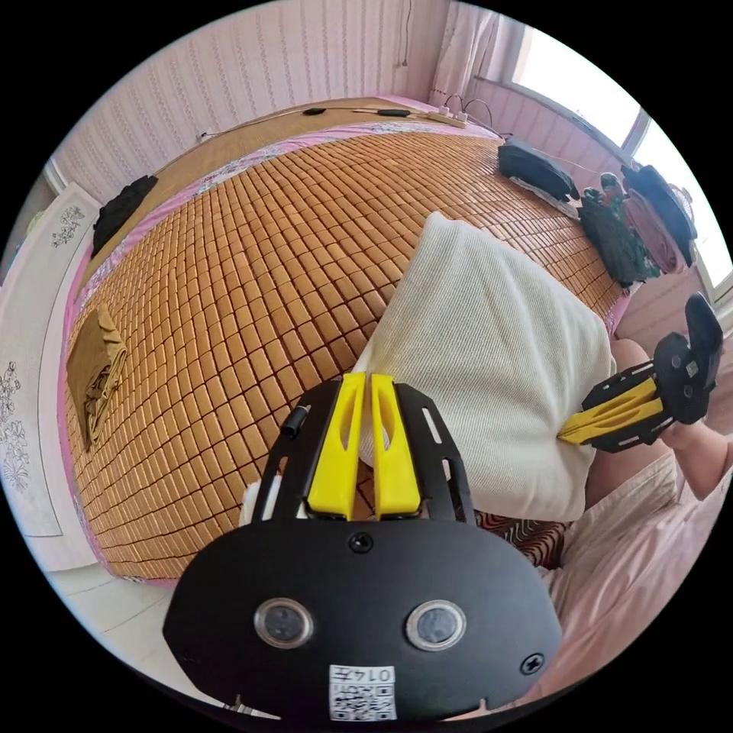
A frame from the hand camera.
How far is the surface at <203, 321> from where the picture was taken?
24.7 centimeters
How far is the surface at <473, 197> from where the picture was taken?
32.9 centimeters
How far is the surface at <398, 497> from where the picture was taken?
6.2 centimeters
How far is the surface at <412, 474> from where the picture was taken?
6.9 centimeters
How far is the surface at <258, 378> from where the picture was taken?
22.8 centimeters
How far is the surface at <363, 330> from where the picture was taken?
24.7 centimeters
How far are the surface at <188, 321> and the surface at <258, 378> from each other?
17.1 centimeters
